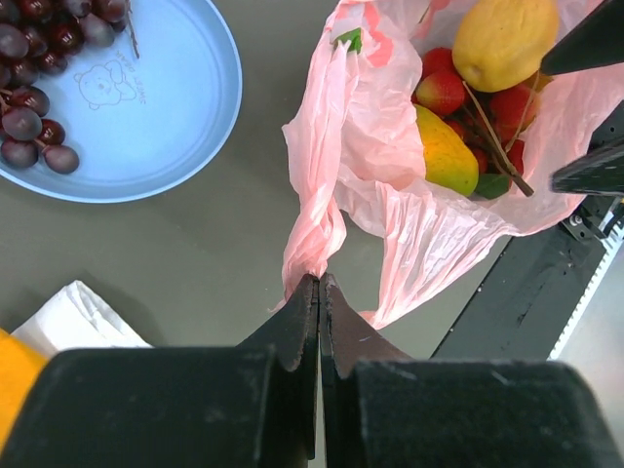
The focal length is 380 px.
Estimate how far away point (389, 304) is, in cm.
15.7
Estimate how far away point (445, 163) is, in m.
0.303
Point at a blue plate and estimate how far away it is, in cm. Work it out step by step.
Pixel: (148, 119)
Edge pixels: (38, 192), (229, 33)
Size in pixels = √((229 - 38)² + (192 - 33)²) = 249 px
True size ≈ 18.3 cm
Distance = focal length × true size / size in pixels = 380 × 18.3 / 249 = 27.9 cm
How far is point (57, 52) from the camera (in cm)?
26.4
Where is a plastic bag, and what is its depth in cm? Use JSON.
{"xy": [425, 246], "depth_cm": 16.5}
